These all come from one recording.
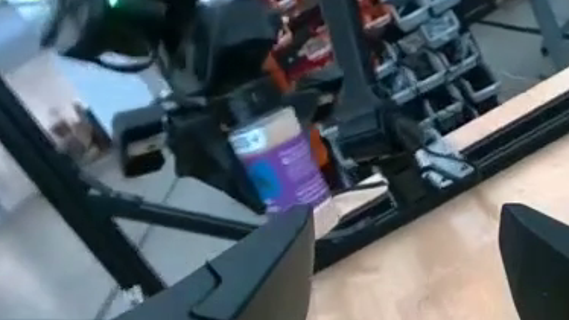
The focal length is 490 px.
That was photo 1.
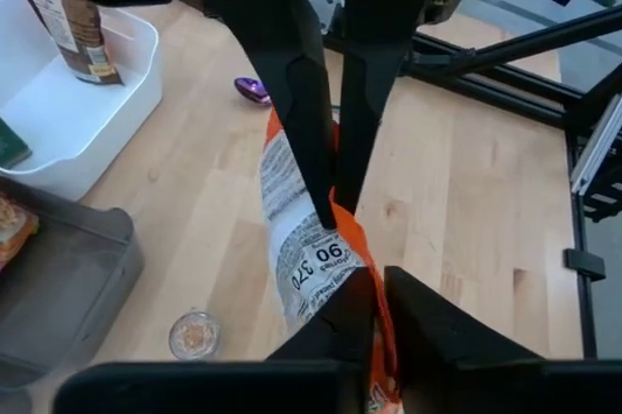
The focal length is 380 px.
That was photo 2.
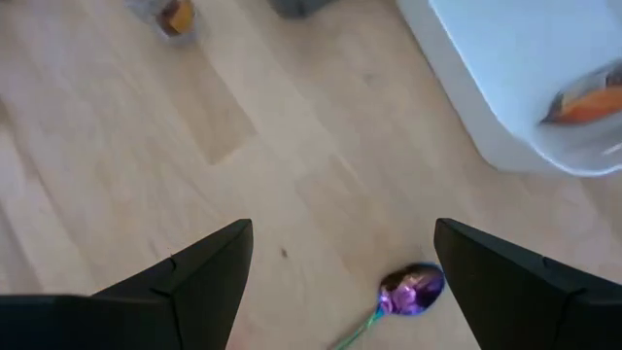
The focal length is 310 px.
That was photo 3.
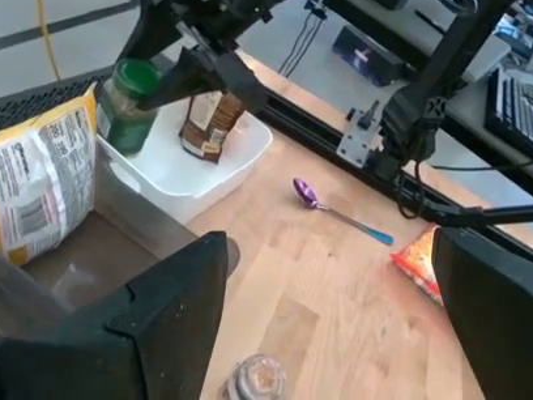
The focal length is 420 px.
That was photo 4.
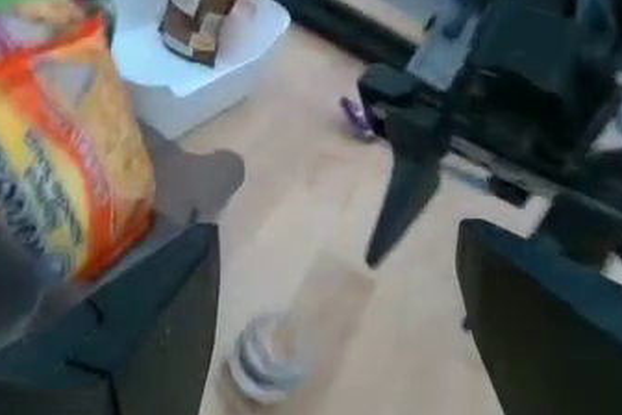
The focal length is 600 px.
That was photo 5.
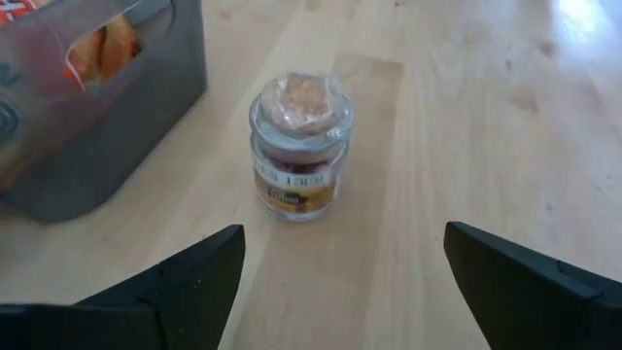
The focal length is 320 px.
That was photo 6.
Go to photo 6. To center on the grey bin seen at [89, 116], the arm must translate left.
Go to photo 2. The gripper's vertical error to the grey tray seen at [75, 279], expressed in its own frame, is 12cm down.
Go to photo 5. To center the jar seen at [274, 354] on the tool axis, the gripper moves 1cm left and 15cm down.
